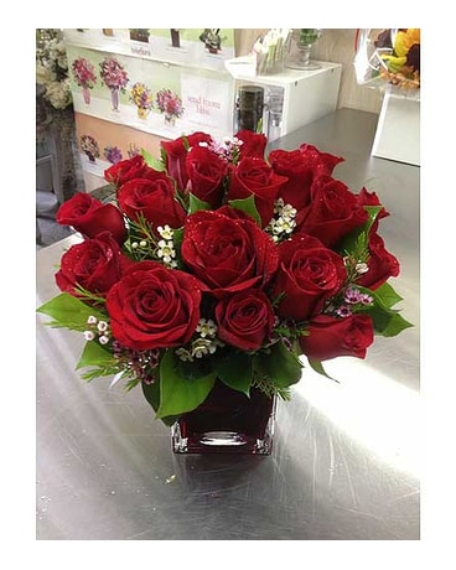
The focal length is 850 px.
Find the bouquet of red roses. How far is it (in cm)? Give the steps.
Position in the image: (224, 269)
Endpoints: (39, 310), (392, 254)
Size in pixels = √((392 - 39)² + (310 - 254)²) = 357 px
Actual size ≈ 34.4 cm
Depth = focal length × actual size / size in pixels = 850 × 34.4 / 357 = 81.9 cm
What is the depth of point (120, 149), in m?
2.260
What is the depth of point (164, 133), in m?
2.097
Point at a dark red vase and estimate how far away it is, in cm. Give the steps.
Position in the image: (227, 424)
Endpoints: (171, 435), (274, 414)
Size in pixels = √((274 - 171)² + (435 - 414)²) = 105 px
Actual size ≈ 11.3 cm
Depth = focal length × actual size / size in pixels = 850 × 11.3 / 105 = 91.5 cm
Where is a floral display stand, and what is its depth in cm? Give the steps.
Position in the image: (398, 129)
Endpoints: (398, 161), (399, 94)
Size in pixels = √((399 - 398)² + (161 - 94)²) = 67 px
Actual size ≈ 12.0 cm
Depth = focal length × actual size / size in pixels = 850 × 12.0 / 67 = 152.2 cm
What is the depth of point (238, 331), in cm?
78.5
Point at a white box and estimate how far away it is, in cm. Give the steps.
Position in the image: (295, 91)
Endpoints: (227, 68), (336, 102)
Size in pixels = √((336 - 227)² + (102 - 68)²) = 114 px
Actual size ≈ 22.3 cm
Depth = focal length × actual size / size in pixels = 850 × 22.3 / 114 = 166.3 cm
